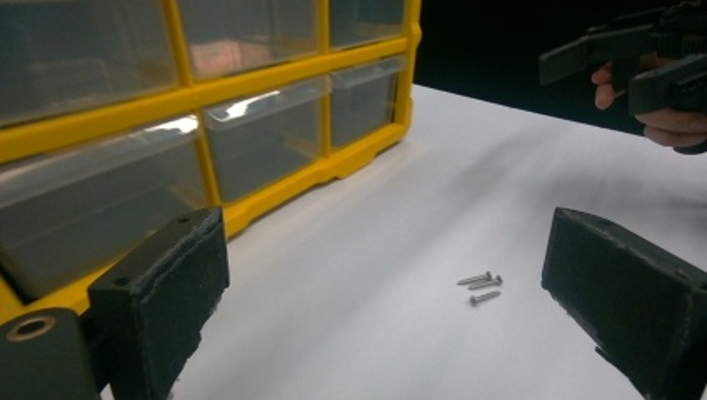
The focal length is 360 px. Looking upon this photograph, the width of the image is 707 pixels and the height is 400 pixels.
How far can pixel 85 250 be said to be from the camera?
0.213 m

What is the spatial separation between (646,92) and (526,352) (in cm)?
16.8

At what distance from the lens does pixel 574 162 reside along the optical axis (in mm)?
405

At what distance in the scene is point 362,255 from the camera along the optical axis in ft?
0.905

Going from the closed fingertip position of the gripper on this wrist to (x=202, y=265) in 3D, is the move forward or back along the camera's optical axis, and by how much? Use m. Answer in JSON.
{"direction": "back", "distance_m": 0.032}

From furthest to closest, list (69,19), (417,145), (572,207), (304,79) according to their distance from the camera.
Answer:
(417,145)
(572,207)
(304,79)
(69,19)

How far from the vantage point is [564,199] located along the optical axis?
34.5 centimetres

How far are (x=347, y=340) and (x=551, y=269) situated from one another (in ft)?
0.483

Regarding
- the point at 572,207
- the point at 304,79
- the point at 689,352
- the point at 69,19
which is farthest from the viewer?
the point at 572,207

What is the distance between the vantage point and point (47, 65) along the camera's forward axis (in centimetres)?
16.8

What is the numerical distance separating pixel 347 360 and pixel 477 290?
10.3 centimetres

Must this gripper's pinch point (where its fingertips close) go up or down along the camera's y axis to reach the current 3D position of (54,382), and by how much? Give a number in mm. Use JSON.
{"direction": "down", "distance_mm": 16}

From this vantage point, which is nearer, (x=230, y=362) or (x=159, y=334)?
(x=159, y=334)

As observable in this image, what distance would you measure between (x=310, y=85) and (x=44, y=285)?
21.7 centimetres

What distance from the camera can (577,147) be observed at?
43.7cm

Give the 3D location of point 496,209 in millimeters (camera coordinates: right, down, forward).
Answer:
(130, 8, 330)

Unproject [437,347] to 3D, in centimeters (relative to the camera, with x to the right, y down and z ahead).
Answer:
(5.0, 8.7, 21.3)

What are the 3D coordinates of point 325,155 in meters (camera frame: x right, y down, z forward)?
(-0.026, -0.043, 0.348)

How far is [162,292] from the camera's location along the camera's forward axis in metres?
0.066

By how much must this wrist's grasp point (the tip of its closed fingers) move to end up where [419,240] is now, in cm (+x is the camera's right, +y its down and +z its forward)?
(4.4, 2.5, 17.8)

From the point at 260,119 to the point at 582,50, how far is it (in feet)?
0.866

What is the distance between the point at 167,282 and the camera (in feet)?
0.223

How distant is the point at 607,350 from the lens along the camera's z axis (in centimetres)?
7.9

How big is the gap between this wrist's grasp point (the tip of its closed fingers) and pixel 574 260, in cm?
5.2

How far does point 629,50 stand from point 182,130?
13.03 inches

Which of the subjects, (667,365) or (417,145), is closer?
(667,365)

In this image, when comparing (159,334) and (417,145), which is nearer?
(159,334)
